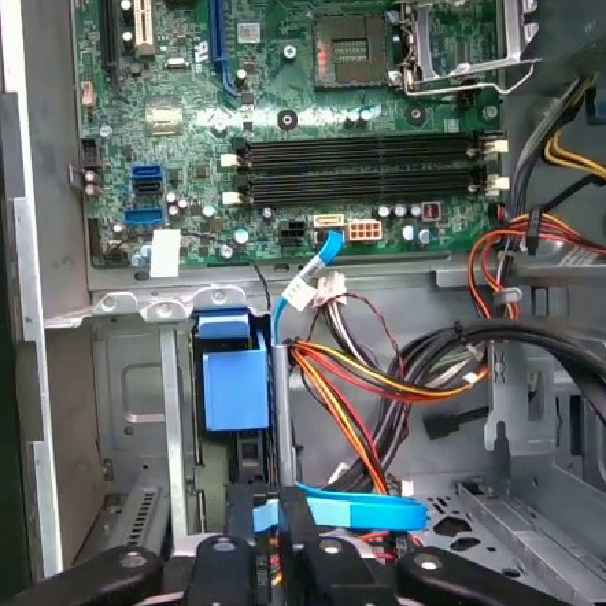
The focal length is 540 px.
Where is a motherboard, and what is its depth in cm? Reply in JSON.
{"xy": [251, 124], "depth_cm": 31.2}
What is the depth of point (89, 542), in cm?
26.8
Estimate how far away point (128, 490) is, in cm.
33.6
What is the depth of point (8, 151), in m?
0.164
